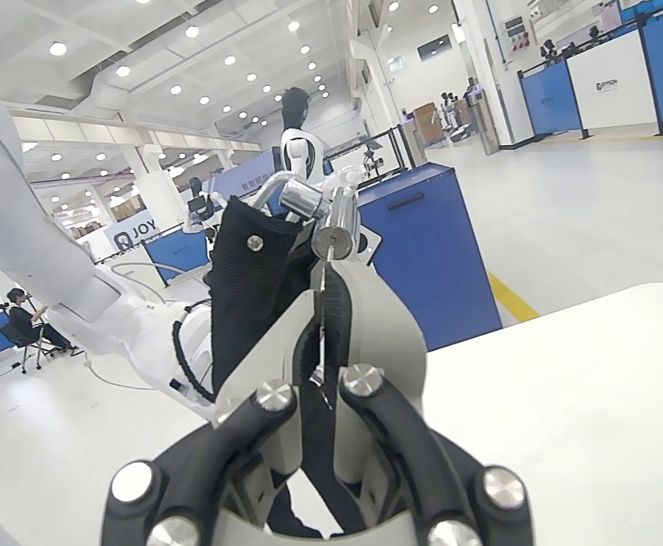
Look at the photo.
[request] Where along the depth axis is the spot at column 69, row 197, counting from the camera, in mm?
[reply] It's roughly 5744 millimeters from the lens.
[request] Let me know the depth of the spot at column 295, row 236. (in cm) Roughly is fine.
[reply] Around 18 centimeters.
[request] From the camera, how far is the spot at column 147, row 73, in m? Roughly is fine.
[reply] The depth is 5.59 meters.
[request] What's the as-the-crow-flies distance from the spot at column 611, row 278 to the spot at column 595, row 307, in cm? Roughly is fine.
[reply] approx 148 centimeters
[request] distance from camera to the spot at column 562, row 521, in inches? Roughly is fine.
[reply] I'd say 15 inches.
